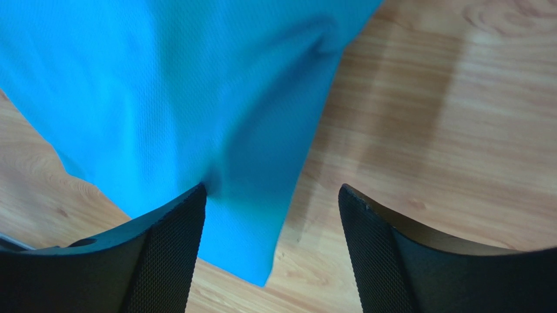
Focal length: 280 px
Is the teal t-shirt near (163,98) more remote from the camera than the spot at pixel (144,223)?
yep
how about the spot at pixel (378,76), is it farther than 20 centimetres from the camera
nope
